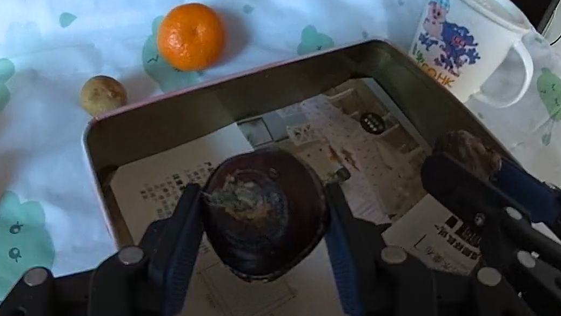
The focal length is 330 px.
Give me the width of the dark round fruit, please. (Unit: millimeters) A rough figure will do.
About 42 millimetres
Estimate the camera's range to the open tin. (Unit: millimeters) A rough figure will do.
About 142 millimetres
